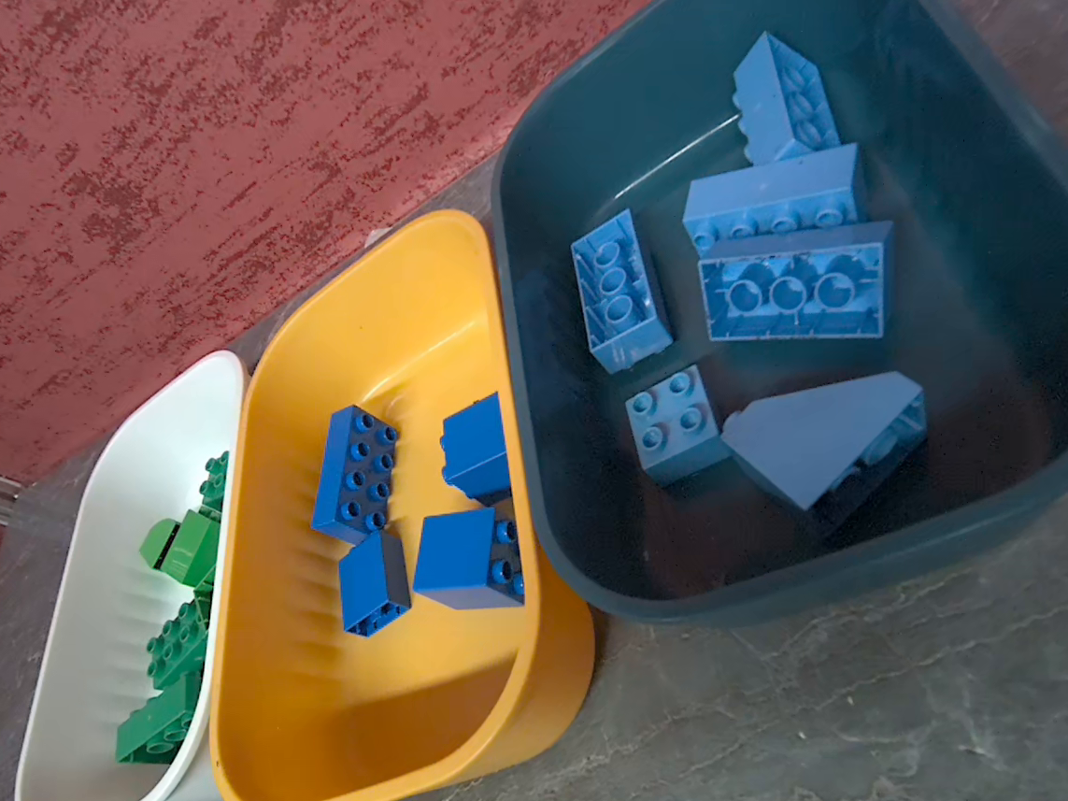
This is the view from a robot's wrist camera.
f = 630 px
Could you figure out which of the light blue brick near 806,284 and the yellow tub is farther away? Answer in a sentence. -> In terms of distance to the camera, between the light blue brick near 806,284 and the yellow tub the larger belongs to the yellow tub.
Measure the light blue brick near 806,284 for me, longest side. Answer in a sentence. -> The maximum extent of the light blue brick near 806,284 is roughly 2.6 in.
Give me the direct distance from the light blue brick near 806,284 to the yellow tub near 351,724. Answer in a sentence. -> The yellow tub near 351,724 lies at a distance from the light blue brick near 806,284 of about 10.4 in.
